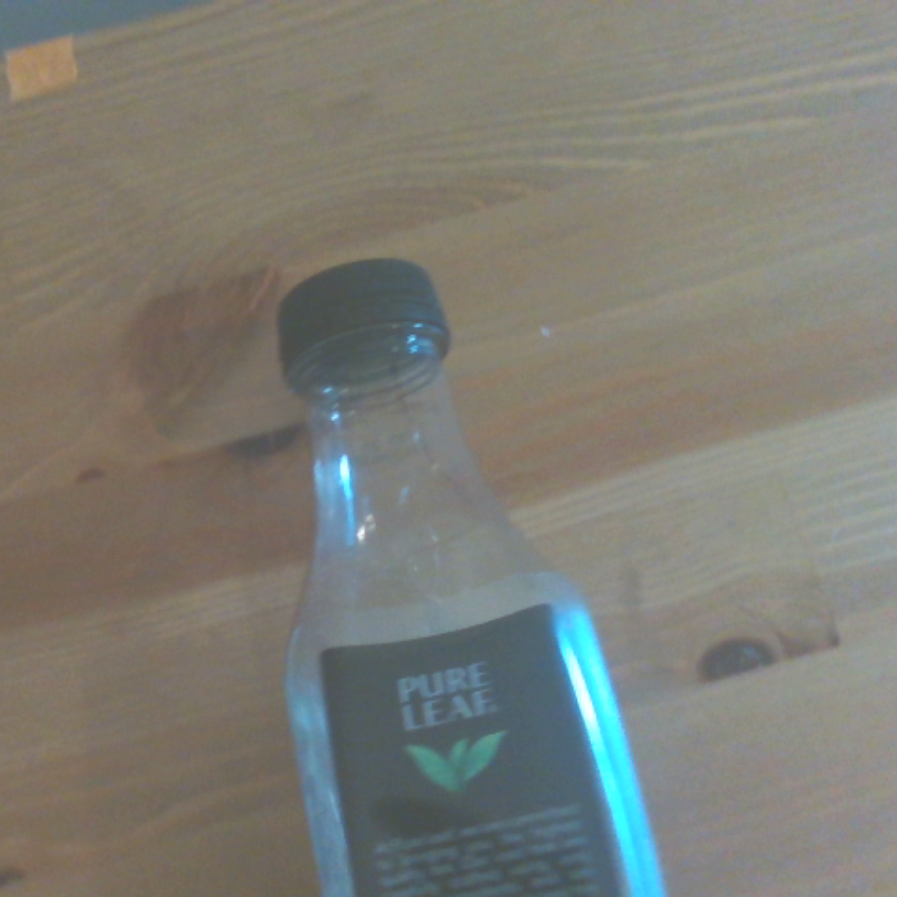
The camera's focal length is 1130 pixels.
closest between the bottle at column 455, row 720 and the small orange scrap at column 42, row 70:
bottle
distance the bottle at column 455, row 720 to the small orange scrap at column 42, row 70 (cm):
24
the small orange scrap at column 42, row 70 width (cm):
2
